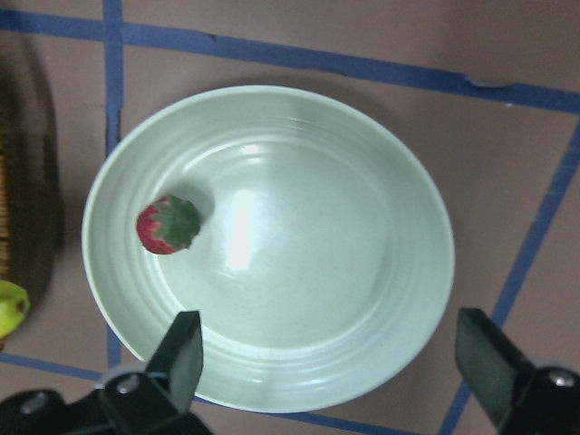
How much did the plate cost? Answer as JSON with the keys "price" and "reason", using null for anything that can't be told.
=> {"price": null, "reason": "The photo doesn't show what the plate cost."}
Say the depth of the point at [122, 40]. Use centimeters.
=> 21.1 cm
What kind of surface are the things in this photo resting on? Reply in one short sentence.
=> They are on a flat brownish surface marked with strips of blue tape.
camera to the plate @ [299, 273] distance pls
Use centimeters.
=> 24.9 cm
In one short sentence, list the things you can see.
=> I can see a pale plate, a strawberry, blue tape, dark gripper fingers, and part of a brown object and a yellow-green object at the left edge.
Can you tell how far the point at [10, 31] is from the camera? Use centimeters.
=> 21.5 cm
